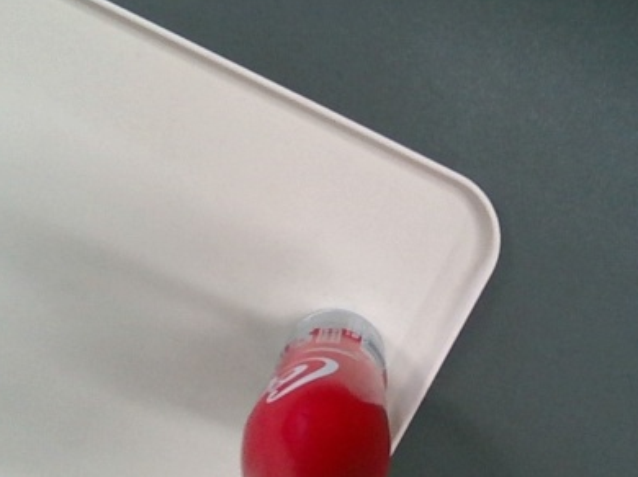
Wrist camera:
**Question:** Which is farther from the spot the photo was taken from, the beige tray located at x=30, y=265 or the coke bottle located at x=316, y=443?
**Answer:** Of the beige tray located at x=30, y=265 and the coke bottle located at x=316, y=443, the more remote from the camera is the beige tray.

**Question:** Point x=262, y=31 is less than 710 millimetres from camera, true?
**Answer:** yep

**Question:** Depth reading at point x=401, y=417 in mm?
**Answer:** Point x=401, y=417 sits 317 millimetres from the camera.

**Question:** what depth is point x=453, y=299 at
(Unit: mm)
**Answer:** Point x=453, y=299 appears at a camera distance of 309 millimetres.

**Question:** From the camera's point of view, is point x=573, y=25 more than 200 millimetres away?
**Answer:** yep

